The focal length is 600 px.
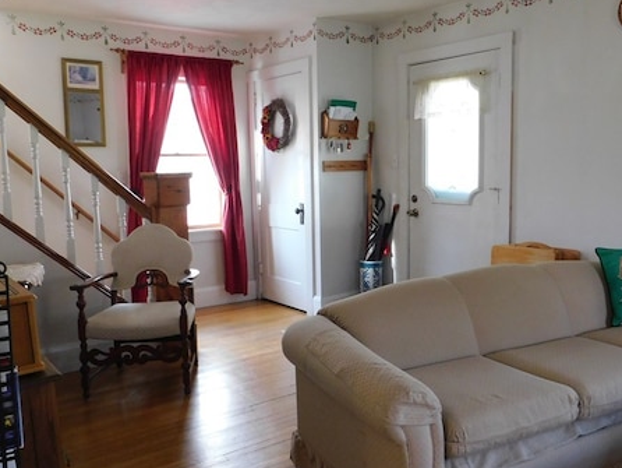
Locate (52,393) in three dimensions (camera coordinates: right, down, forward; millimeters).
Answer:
(-787, 485, 1873)

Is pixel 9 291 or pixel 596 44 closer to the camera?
pixel 9 291

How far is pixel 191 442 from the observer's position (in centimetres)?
287

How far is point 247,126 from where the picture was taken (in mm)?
5683

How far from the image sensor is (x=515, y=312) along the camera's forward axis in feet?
8.59

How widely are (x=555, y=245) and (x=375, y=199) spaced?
170 cm

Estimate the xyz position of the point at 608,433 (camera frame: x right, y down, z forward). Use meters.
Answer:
(1.10, 0.73, 2.14)

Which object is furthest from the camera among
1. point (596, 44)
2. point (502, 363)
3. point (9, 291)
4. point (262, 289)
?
point (262, 289)

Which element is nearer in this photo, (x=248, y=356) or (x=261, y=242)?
(x=248, y=356)

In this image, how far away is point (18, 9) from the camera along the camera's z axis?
14.9 ft

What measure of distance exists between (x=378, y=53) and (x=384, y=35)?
151 millimetres

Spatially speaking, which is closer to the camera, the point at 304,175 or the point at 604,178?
the point at 604,178

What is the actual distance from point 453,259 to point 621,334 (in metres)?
1.87

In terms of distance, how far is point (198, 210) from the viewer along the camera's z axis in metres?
5.55

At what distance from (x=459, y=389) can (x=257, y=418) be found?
54.6 inches

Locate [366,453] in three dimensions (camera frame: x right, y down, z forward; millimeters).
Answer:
(183, 725, 1971)

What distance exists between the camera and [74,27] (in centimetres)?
483

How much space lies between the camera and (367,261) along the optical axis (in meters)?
4.97

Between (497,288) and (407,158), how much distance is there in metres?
2.27

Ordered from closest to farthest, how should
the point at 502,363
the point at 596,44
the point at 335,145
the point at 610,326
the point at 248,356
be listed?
the point at 502,363 → the point at 610,326 → the point at 596,44 → the point at 248,356 → the point at 335,145

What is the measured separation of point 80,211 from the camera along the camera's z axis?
485cm

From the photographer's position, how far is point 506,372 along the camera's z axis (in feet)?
7.24

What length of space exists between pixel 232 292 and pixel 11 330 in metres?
3.92
